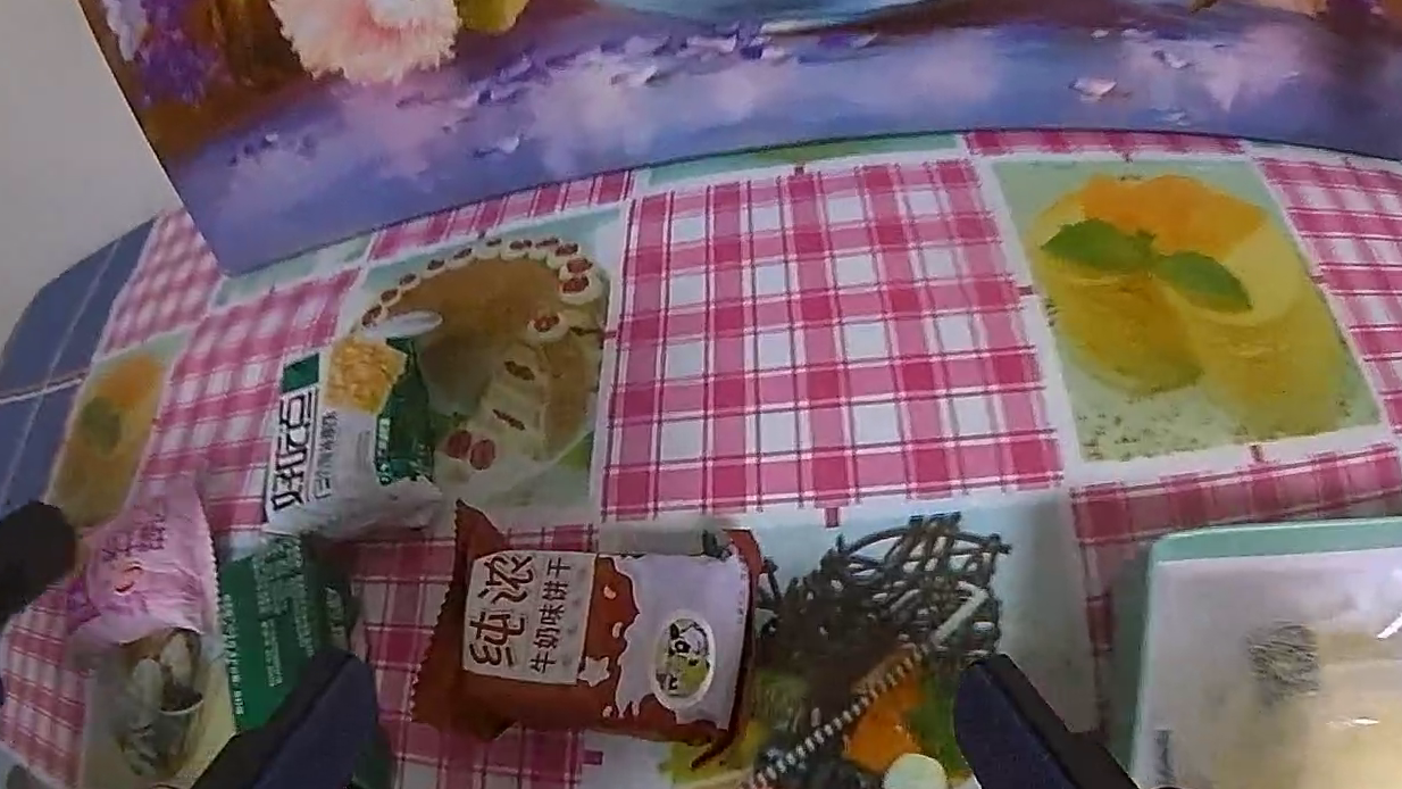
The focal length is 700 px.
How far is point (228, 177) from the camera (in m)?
0.27
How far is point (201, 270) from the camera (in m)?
0.35
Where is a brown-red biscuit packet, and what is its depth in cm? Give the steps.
Location: (590, 634)
Endpoints: (580, 730), (592, 553)
Size in the image = √((592 - 580)² + (730 - 553)²) = 177 px
True size ≈ 4.1 cm
Depth = focal length × true size / size in the image = 700 × 4.1 / 177 = 16.2 cm
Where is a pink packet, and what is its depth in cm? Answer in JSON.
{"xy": [147, 569], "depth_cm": 19.7}
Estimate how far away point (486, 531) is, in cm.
18.1
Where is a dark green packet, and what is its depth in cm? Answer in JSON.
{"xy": [282, 616], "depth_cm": 17.5}
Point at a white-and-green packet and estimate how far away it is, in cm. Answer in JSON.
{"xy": [351, 447], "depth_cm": 19.8}
